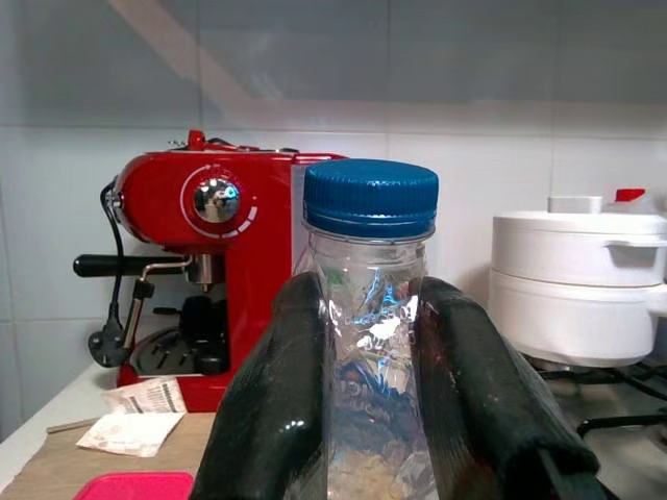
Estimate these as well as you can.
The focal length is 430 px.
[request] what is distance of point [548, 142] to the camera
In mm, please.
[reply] ~701 mm
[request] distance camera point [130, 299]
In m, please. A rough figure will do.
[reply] ~0.55 m
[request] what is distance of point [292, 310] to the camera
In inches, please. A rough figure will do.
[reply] ~3 in
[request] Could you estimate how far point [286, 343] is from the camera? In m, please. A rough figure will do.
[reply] ~0.07 m
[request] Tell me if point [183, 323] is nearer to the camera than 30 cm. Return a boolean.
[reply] false
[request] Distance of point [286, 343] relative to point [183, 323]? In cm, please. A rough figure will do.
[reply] ~50 cm
